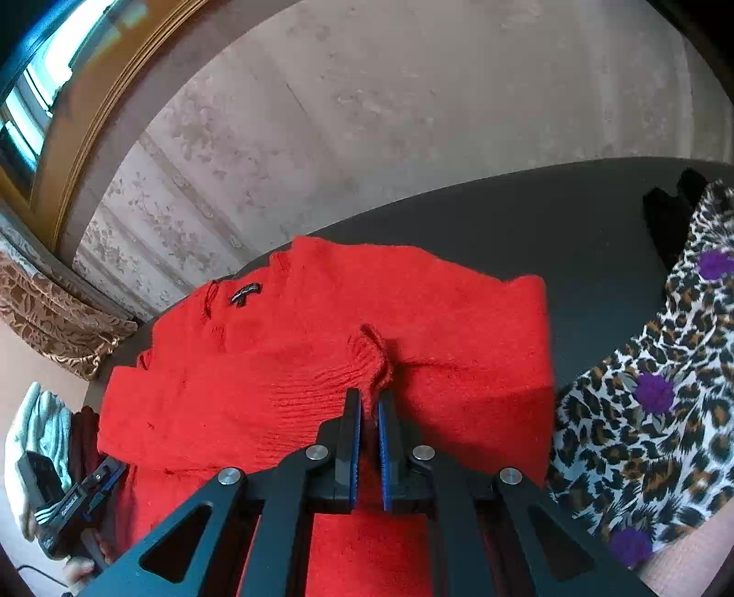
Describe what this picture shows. A black two-fingered gripper pinches a red knitted garment lying on a dark surface, with a leopard-print cloth with purple spots to the right and a patterned wall behind.
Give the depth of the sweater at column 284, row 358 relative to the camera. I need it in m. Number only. 0.198
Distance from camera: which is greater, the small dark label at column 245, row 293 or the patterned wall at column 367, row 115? small dark label
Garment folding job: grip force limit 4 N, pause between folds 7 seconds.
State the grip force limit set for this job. The grip force limit is 4 N.
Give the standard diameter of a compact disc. A standard compact disc is 12 centimetres across.
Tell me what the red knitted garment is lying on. A dark, smooth surface
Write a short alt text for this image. Black gripper jaws grasp a fold of a red knitted garment on a dark surface.
